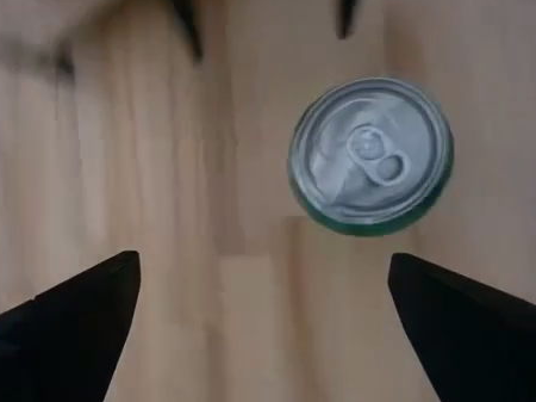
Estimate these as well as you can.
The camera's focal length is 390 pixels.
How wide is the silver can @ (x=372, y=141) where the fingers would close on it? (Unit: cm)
5.8 cm
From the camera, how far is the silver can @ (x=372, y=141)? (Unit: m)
0.137 m
